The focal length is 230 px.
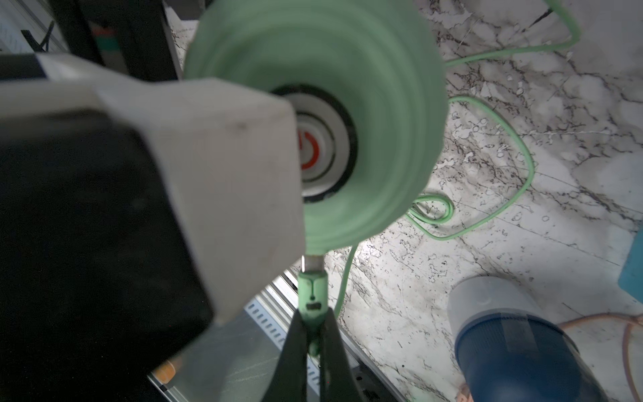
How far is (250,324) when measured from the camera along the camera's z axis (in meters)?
0.398

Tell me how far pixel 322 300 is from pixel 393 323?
28.3cm

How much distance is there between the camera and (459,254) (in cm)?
25.6

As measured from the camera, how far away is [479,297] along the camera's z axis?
22.8cm

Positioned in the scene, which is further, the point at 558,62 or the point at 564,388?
the point at 558,62

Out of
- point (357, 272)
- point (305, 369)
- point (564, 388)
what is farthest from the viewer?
point (357, 272)

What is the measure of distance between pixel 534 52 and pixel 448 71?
0.064 metres

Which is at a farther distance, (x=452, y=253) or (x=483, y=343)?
(x=452, y=253)

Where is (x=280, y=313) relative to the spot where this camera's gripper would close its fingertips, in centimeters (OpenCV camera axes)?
(-5.5, 12.9, 27.3)

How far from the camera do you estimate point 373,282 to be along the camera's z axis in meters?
0.301

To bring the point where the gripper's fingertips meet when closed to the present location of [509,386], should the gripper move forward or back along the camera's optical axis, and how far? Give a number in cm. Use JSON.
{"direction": "forward", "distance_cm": 7.3}

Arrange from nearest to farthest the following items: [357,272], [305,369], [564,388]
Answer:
1. [305,369]
2. [564,388]
3. [357,272]

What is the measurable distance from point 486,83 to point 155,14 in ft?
0.817

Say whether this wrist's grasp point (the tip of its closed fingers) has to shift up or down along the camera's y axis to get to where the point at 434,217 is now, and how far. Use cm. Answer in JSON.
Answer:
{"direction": "up", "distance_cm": 2.7}

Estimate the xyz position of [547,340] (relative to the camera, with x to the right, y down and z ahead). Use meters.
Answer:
(0.185, 0.107, 0.177)

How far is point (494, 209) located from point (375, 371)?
282 mm

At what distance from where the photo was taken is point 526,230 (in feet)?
0.751

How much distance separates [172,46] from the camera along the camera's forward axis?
0.082 metres

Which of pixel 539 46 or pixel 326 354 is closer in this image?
pixel 326 354

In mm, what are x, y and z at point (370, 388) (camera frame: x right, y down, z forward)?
(91, 286, 356)

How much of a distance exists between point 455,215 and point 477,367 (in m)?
0.128

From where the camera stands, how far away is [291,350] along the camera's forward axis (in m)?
0.071

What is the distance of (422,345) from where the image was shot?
307mm

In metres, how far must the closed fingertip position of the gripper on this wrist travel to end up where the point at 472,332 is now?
0.197

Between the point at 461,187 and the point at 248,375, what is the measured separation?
491 mm

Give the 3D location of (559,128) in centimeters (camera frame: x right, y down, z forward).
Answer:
(21.7, -5.5, 19.7)

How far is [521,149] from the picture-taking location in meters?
0.208
